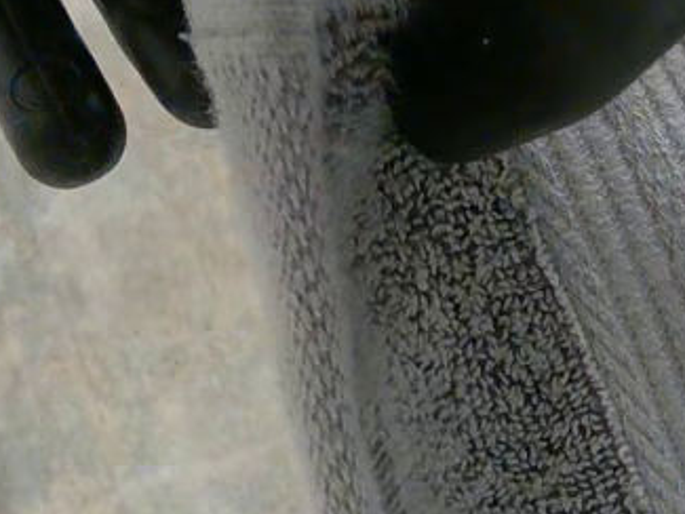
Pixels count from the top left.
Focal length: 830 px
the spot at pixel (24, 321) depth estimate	60.5 centimeters
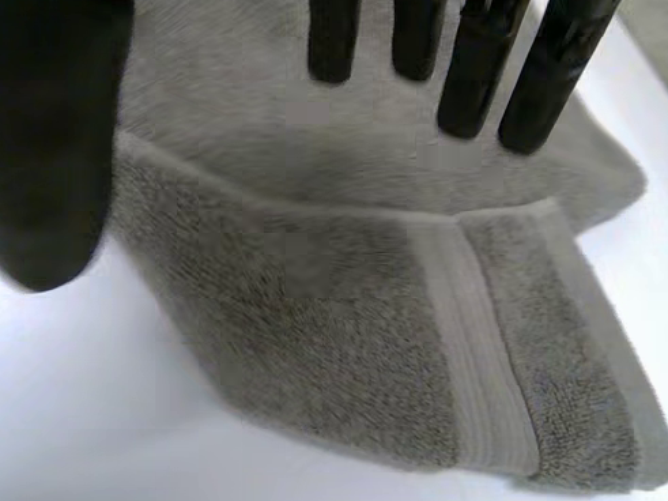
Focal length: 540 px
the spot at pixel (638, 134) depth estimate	54.5 centimeters
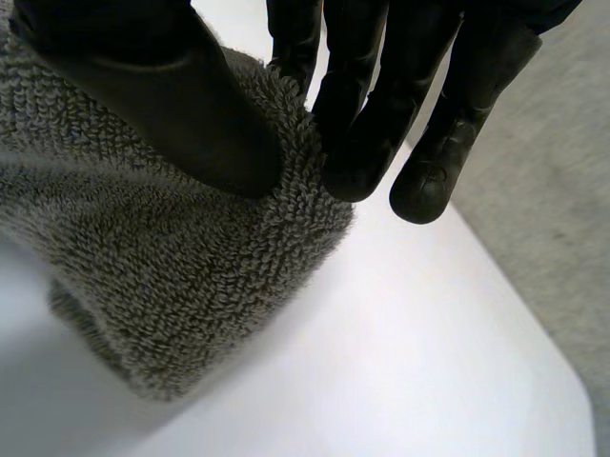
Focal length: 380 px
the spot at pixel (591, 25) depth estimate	52.7 centimeters
